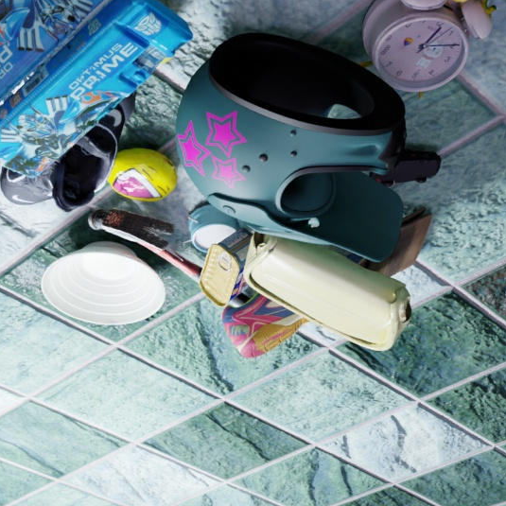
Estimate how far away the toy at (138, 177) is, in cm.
111.1
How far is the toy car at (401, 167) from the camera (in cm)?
110.1
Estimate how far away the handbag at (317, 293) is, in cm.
109.8
